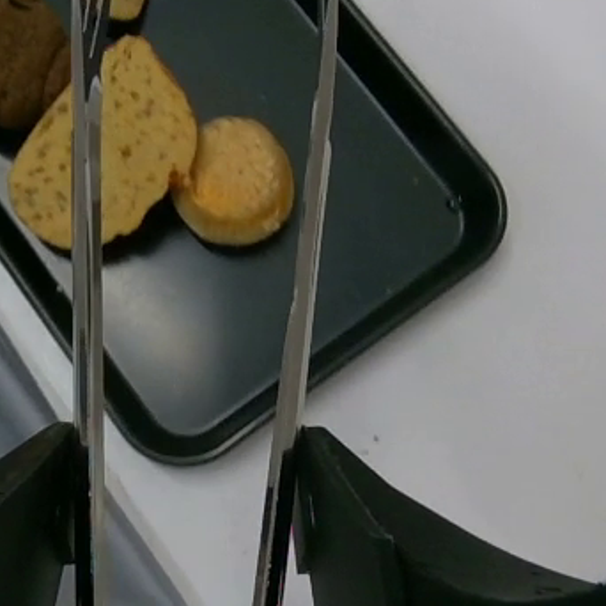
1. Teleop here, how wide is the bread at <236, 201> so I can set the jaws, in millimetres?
Maybe 55 mm.
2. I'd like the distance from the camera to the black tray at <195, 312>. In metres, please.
About 0.388 m.
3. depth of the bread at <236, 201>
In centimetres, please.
Somewhere near 35.6 cm.
